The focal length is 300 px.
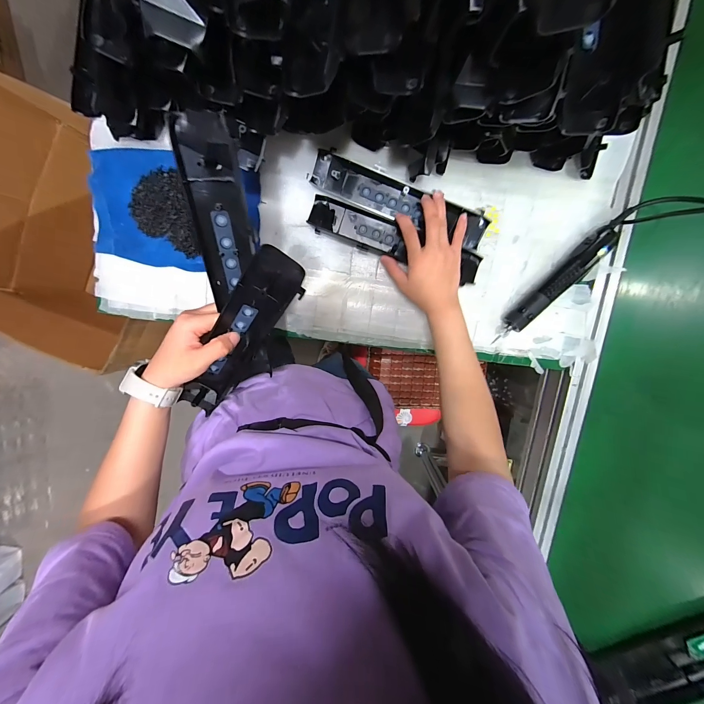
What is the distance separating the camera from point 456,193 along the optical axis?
46.9 centimetres

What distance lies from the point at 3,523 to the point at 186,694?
193.3 cm

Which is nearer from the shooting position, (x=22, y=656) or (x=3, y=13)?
(x=22, y=656)

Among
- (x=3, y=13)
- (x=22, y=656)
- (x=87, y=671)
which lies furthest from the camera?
(x=3, y=13)

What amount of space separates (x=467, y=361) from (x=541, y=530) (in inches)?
16.29

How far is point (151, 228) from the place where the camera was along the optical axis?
461 mm

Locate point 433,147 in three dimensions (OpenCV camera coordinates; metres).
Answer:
(0.107, -0.269, 0.394)

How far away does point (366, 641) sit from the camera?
0.534 ft

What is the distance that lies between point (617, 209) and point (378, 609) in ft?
2.074

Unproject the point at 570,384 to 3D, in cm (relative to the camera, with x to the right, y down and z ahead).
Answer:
(38.8, 5.8, 53.4)

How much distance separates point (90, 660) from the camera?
0.523 ft

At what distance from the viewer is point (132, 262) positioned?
468 millimetres

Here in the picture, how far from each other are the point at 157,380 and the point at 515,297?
52.6cm

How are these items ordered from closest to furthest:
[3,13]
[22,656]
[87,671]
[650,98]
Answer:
[87,671] → [22,656] → [650,98] → [3,13]

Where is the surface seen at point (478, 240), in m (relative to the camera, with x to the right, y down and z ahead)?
(0.200, -0.177, 0.475)

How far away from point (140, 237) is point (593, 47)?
59.4 centimetres

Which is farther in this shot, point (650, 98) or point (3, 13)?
point (3, 13)

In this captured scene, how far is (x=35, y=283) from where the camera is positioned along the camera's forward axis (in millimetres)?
1055

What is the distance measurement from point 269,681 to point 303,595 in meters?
0.037

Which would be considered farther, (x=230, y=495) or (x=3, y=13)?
(x=3, y=13)

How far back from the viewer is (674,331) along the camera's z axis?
76.8cm

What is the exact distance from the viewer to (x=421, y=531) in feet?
0.713

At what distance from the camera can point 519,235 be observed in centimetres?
47.9
